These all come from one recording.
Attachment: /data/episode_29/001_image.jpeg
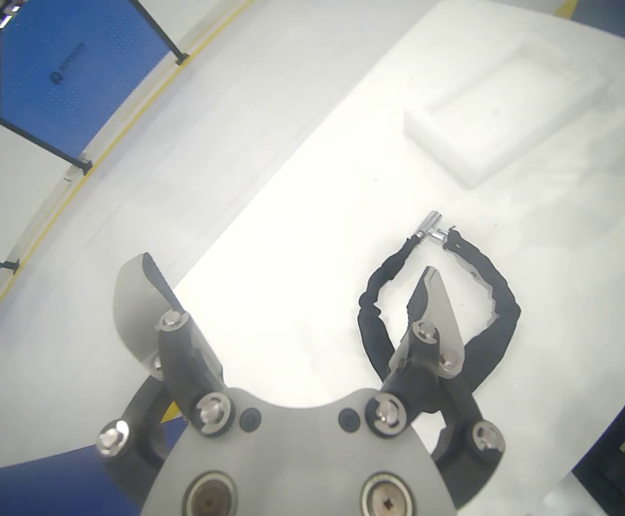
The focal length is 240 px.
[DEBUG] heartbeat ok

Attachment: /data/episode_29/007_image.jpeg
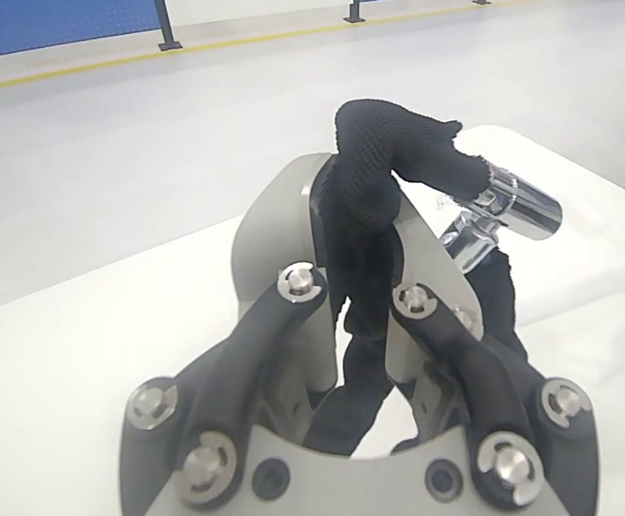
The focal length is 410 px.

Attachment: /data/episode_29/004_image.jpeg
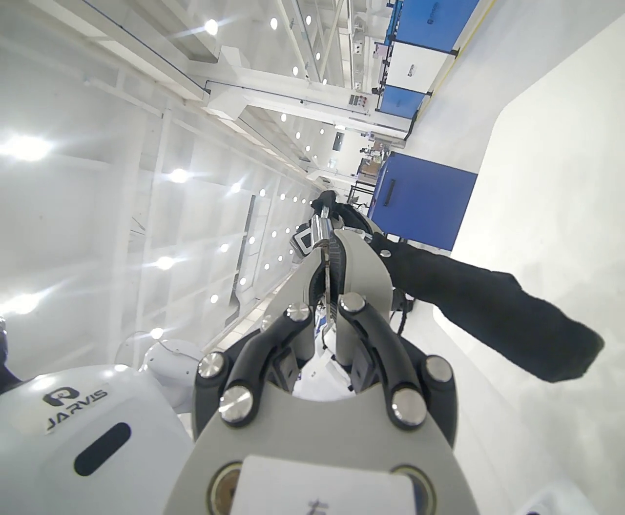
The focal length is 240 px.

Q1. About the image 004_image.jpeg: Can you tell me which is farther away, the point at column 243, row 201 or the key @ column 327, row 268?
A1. The point at column 243, row 201

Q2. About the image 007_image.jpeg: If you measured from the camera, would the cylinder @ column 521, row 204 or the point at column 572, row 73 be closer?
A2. The cylinder @ column 521, row 204

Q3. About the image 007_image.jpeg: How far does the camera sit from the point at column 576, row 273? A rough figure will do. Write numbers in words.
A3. Four hundred thirty-three millimetres

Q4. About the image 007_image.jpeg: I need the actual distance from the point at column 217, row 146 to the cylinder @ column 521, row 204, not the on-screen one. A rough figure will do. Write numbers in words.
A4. One thousand nine hundred forty-six millimetres

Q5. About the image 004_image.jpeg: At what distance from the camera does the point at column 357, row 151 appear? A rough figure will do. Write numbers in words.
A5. Five thousand seven hundred forty-one millimetres

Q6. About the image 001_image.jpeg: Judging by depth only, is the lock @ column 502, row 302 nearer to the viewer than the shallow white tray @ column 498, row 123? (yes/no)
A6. Yes

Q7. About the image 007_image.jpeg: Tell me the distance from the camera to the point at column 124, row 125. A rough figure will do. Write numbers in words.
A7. Two thousand one hundred fourteen millimetres

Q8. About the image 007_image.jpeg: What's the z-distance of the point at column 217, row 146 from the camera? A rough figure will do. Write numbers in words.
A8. One thousand nine hundred forty millimetres

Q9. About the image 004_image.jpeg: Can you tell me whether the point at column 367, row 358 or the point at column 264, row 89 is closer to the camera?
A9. The point at column 367, row 358

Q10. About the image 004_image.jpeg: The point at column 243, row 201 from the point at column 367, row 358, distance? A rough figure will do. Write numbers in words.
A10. Five thousand two hundred fifty-two millimetres

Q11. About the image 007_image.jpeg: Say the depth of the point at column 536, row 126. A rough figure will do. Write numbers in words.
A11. One thousand nine hundred sixty-two millimetres

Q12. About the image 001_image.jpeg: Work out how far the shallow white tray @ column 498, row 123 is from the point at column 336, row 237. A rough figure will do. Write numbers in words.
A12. Three hundred ten millimetres

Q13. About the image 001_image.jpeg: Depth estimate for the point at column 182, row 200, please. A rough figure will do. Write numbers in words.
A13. One thousand six hundred twenty-four millimetres

